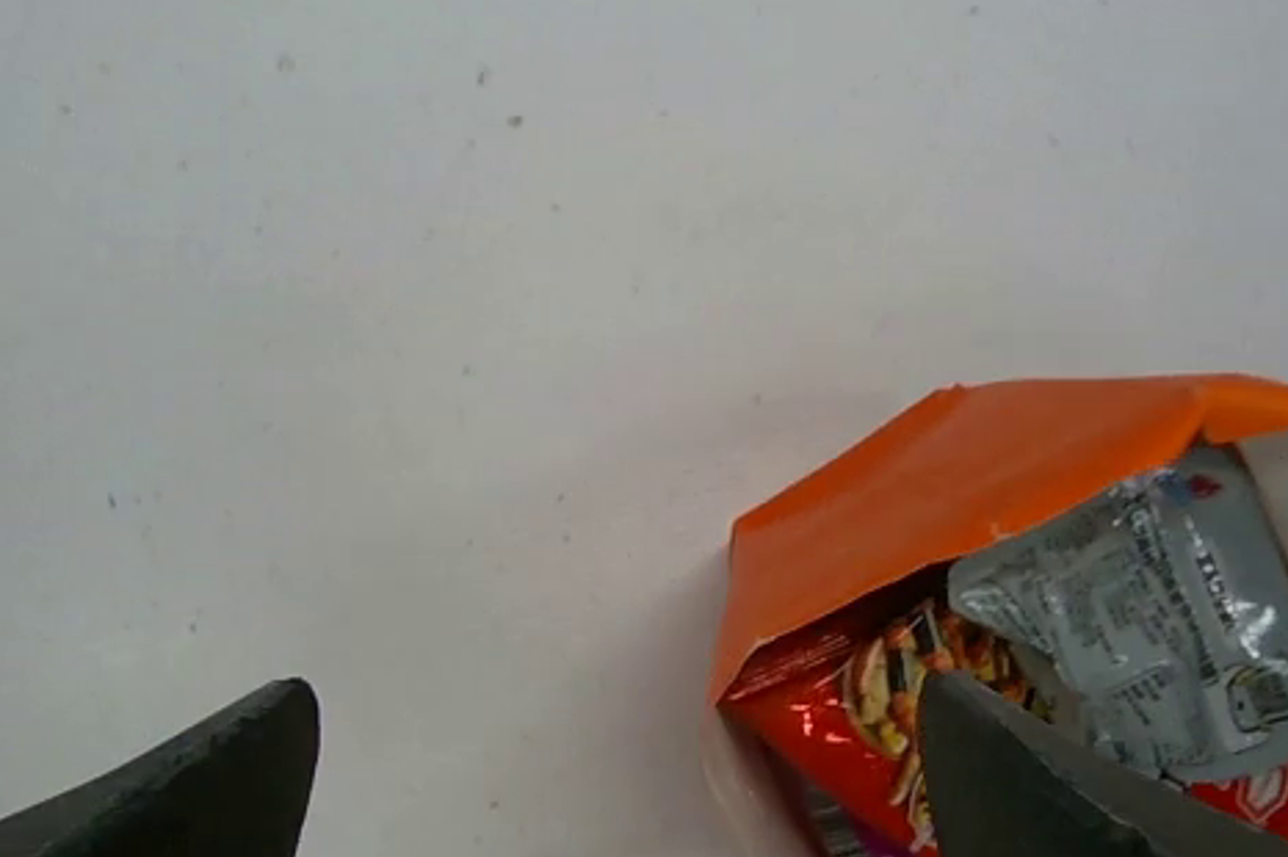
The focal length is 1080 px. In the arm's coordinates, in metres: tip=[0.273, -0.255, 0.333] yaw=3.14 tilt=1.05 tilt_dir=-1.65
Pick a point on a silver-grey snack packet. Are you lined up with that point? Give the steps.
Silver-grey snack packet: pixel (1153, 598)
Where the gripper would land if lowered straight down: (547, 717)
Error right in the image ≈ 0.152 m
Error up in the image ≈ 0.028 m
Image right, in the arm's axes = (cos(yaw), sin(yaw)) = (cos(3.14), sin(3.14)) = (-1.000, 0.002)
Image up, in the arm's axes = (-sin(yaw), cos(yaw)) = (-0.002, -1.000)
Move = error right · image right + error up · image up = 0.152 · (-1.000, 0.002) + 0.028 · (-0.002, -1.000) = (-0.152, -0.028) m
Goal = tip + move = (0.273, -0.255) + (-0.152, -0.028) = (0.121, -0.283) m
Distance to move = √((-0.152)² + (-0.028)²) = 0.155 m
Lined up (within 0.02 m)? 0.155 ≥ 0.02, so no
